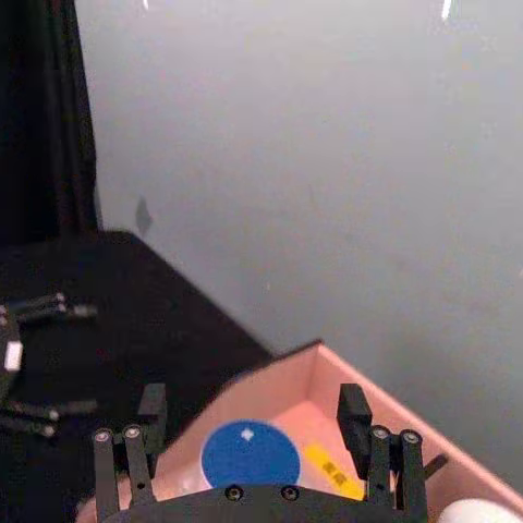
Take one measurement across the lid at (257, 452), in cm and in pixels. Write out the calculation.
Actual size ≈ 5.1 cm
Edges: (202, 455), (297, 450)
Size in pixels = √((297 - 202)² + (455 - 450)²) = 95 px
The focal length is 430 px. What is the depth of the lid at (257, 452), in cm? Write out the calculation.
Depth = focal length · actual size / size in pixels = 430 · 5.1 / 95 = 23.1 cm
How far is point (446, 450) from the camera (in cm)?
24.1
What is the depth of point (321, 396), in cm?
32.4
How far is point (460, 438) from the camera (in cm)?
34.0
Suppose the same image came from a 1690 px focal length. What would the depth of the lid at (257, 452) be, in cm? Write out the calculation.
Depth = focal length · actual size / size in pixels = 1690 · 5.1 / 95 = 90.7 cm
